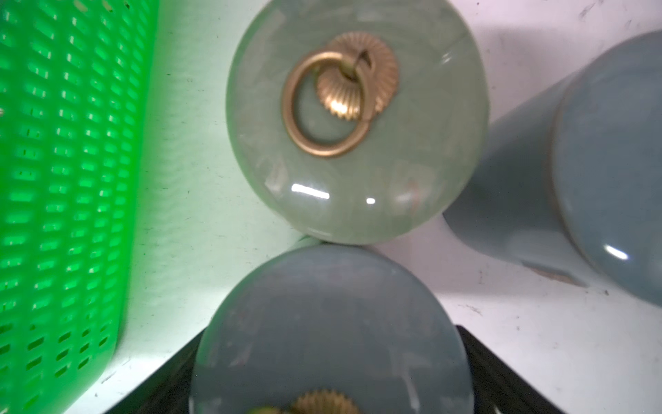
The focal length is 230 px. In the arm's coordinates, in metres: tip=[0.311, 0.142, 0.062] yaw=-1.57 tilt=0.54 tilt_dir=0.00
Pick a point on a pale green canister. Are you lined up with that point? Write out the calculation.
Pale green canister: pixel (358, 125)
Where the gripper would land: (333, 297)
Error right in the picture ~ 0.006 m
Error up in the picture ~ 0.066 m
Picture right, in the arm's axes = (cos(yaw), sin(yaw)) = (cos(-1.57), sin(-1.57)) = (0.001, -1.000)
Picture up, in the arm's axes = (-sin(yaw), cos(yaw)) = (1.000, 0.001)
Move = error right * picture right + error up * picture up = 0.006 * (0.001, -1.000) + 0.066 * (1.000, 0.001) = (0.066, -0.006) m
New position = tip + move = (0.311, 0.142) + (0.066, -0.006) = (0.377, 0.136) m
Distance to move = sqrt(0.066**2 + (-0.006)**2) = 0.066 m
Lined up (within 0.02 m)? 0.066 >= 0.02, so no
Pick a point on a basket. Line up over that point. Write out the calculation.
Basket: pixel (64, 179)
Where the gripper would land: (333, 297)
Error right in the picture ~ -0.122 m
Error up in the picture ~ 0.061 m
Picture right, in the arm's axes = (cos(yaw), sin(yaw)) = (cos(-1.57), sin(-1.57)) = (0.001, -1.000)
Picture up, in the arm's axes = (-sin(yaw), cos(yaw)) = (1.000, 0.001)
Move = error right * picture right + error up * picture up = -0.122 * (0.001, -1.000) + 0.061 * (1.000, 0.001) = (0.061, 0.122) m
New position = tip + move = (0.311, 0.142) + (0.061, 0.122) = (0.372, 0.264) m
Distance to move = sqrt(0.061**2 + 0.122**2) = 0.136 m
Lined up before moving (within 0.02 m)? 0.136 >= 0.02, so no
